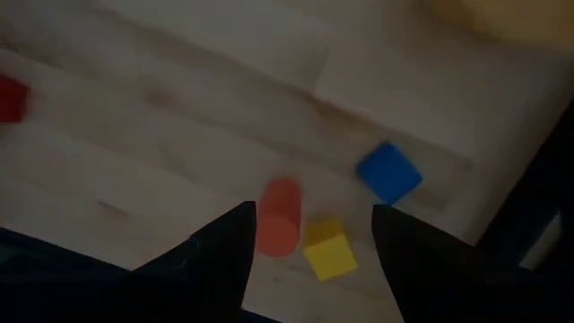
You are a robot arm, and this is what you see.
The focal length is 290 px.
Would the yellow cube near (327,253) be more than 0.17 m from the camera in this shot? (yes/no) Answer: yes
how far is it the red block near (11,99) to the yellow cube near (327,253)
In meters, please. Answer: 0.25
Can you measure the blue cube near (388,172) to pixel (67,56)? In meters, please. Answer: 0.24
Is it pixel (237,223) or the blue cube near (388,172) that's farther from the camera? Answer: blue cube near (388,172)
